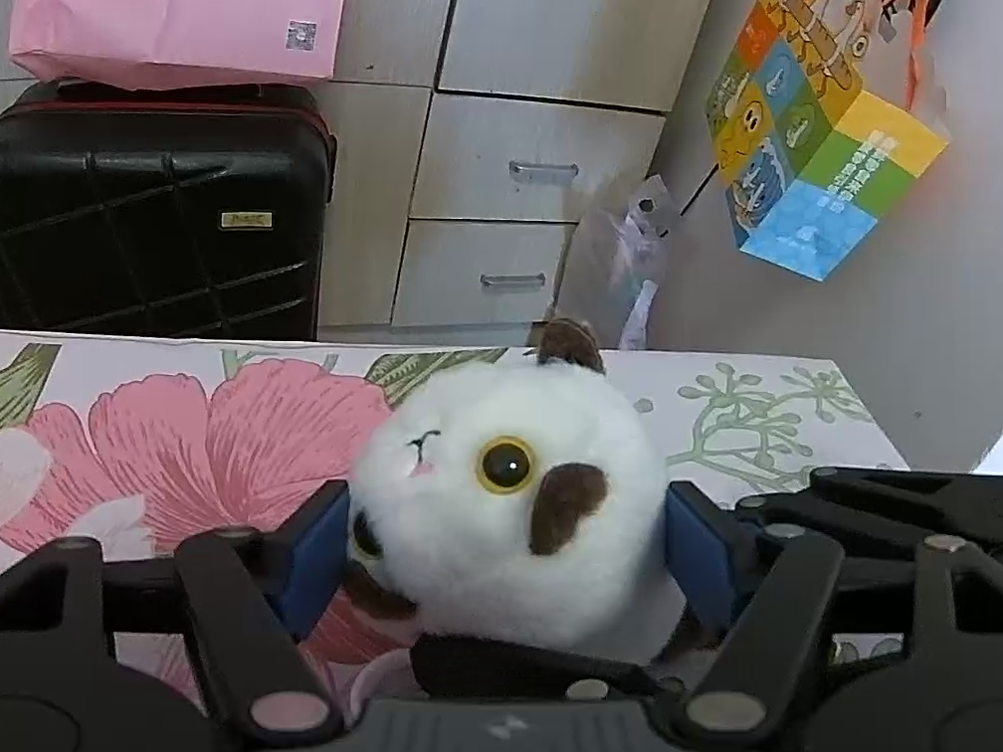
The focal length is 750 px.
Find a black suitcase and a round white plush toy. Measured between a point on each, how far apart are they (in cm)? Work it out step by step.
Black suitcase: pixel (146, 217), depth ≈ 60.4 cm
Round white plush toy: pixel (504, 505), depth ≈ 12.9 cm
Difference in the image plane ≈ 34.2 cm
Depth difference = 60.4 - 12.9 = 47.5 cm
Straight-line distance = √(difference in the image plane² + depth difference²) = √(34.2² + 47.5²) = 58.5 cm
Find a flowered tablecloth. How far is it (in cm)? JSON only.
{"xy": [165, 435], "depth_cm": 20.0}
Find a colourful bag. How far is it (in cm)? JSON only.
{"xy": [812, 157], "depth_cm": 57.1}
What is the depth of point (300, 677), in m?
0.066
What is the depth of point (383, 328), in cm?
108.2
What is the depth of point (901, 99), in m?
0.569
